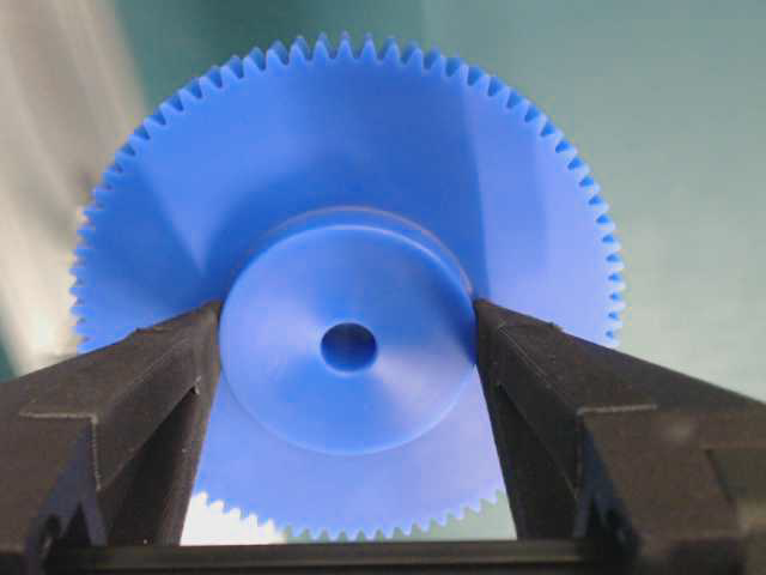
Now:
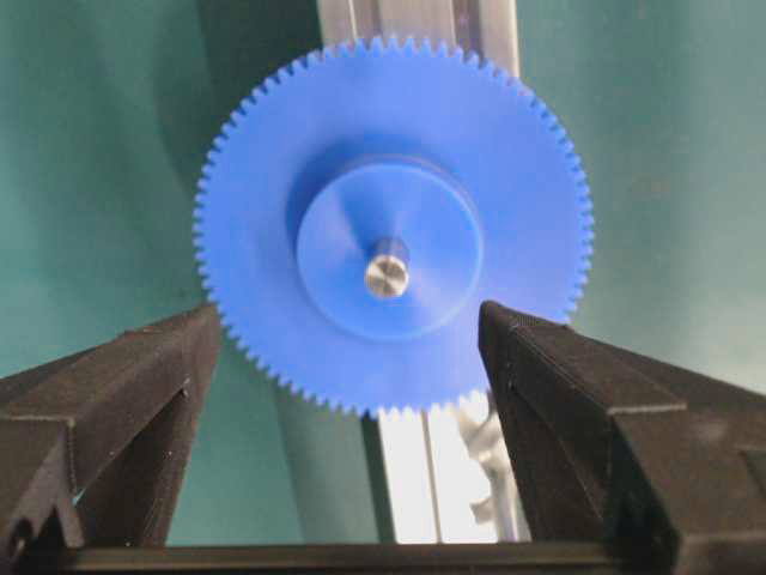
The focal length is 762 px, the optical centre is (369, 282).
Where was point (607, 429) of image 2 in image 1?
on the gripper
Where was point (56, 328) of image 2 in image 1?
out of view
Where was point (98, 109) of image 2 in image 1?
out of view
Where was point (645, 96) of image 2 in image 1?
out of view
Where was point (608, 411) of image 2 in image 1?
on the gripper
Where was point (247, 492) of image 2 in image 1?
out of view
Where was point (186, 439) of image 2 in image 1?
on the gripper
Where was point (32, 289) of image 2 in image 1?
out of view
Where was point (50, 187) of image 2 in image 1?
out of view
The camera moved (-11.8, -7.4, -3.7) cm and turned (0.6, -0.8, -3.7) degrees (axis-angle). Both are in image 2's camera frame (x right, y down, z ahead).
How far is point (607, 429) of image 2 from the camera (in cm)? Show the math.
Same point in image 1: it moves with the camera, so can't triangulate
Depth by eye ≈ 9.5 cm
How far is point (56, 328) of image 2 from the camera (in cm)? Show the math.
Same point in image 1: out of view, so can't triangulate
Depth by eye ≈ 30.2 cm
